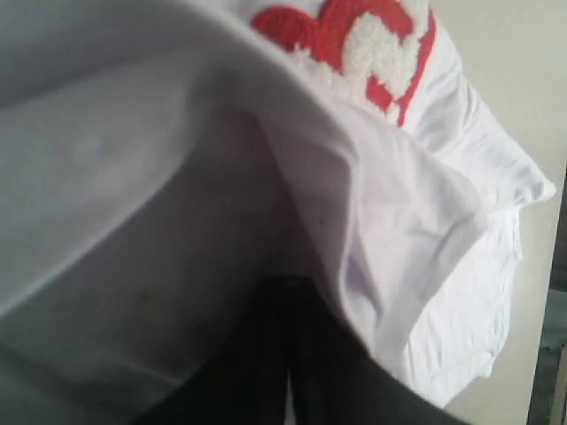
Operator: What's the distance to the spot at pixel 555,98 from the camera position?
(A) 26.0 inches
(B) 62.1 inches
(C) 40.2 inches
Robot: A
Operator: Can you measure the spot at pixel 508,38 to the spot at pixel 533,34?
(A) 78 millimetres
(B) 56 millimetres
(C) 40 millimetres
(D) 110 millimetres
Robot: D
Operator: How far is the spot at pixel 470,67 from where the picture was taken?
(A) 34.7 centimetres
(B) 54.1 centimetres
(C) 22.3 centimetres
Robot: A
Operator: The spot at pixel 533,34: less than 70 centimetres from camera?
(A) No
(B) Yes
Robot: B
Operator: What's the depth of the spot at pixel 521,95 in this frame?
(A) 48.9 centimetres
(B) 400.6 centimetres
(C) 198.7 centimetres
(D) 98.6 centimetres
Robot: A
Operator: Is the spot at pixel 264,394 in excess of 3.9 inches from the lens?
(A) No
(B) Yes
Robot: A
